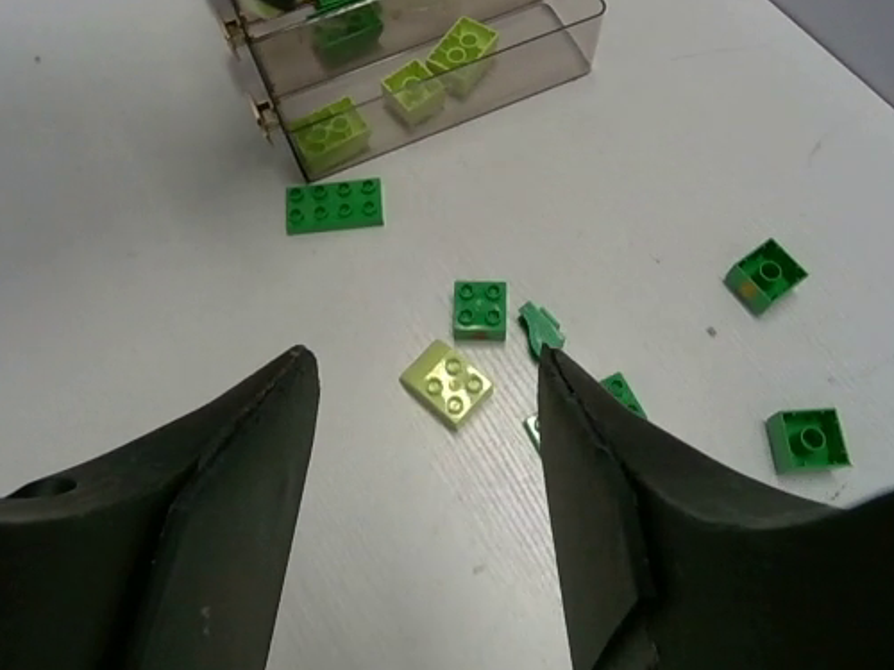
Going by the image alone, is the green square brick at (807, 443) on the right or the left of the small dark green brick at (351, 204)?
Right.
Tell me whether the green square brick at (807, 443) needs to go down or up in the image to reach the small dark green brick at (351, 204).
Up.
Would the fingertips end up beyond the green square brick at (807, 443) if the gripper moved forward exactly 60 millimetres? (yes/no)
No.
